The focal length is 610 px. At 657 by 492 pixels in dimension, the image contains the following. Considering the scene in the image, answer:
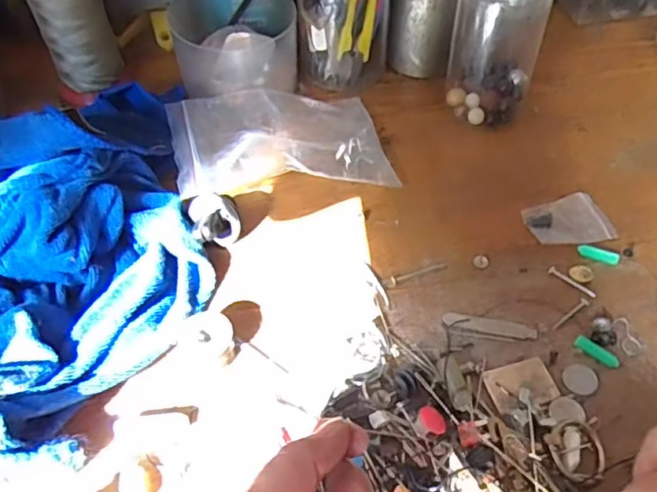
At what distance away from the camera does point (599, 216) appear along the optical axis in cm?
40.3

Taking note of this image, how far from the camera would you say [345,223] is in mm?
411

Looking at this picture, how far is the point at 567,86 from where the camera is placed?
0.502 meters

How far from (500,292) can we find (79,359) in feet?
0.794

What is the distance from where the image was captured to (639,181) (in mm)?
429

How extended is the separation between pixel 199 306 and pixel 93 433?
88mm

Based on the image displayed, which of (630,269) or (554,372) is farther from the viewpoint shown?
(630,269)

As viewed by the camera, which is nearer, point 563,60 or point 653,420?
point 653,420

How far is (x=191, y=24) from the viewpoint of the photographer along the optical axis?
0.520 meters

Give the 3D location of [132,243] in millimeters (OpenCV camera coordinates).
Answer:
(-121, -2, 381)

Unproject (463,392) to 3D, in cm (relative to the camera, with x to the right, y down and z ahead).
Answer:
(7.1, 7.7, 31.5)

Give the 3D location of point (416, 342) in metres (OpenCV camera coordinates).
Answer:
(0.051, 0.055, 0.346)

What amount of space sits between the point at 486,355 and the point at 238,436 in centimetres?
14.4

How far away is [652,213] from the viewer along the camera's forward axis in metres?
0.409

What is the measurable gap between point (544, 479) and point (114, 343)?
230 mm

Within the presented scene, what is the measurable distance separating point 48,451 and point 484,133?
359 mm

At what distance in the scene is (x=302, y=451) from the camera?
0.721ft

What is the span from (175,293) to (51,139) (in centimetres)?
11.1

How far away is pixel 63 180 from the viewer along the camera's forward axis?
35.2cm

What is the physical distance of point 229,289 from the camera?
0.375 meters

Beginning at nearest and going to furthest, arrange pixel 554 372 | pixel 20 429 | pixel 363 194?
pixel 20 429
pixel 554 372
pixel 363 194

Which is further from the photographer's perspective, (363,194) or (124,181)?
(363,194)

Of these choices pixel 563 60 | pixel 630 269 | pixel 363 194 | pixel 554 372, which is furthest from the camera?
pixel 563 60
